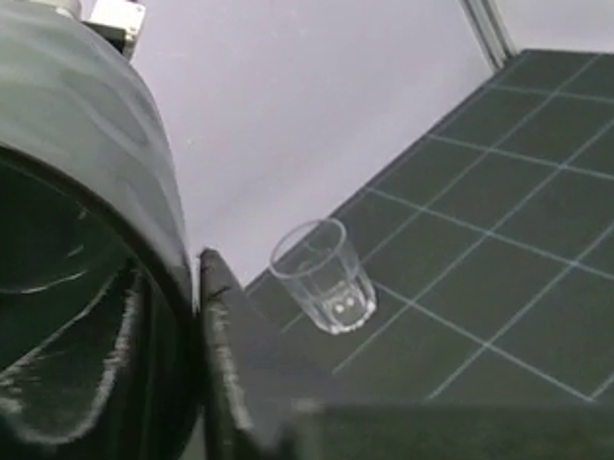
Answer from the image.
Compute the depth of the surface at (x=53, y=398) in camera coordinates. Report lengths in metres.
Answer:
0.078
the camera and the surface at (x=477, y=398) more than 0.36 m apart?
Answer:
yes
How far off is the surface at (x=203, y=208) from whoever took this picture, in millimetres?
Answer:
918
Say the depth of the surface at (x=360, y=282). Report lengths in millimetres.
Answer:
770
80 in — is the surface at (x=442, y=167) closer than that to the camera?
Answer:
yes
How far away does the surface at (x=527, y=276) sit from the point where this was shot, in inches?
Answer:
28.3
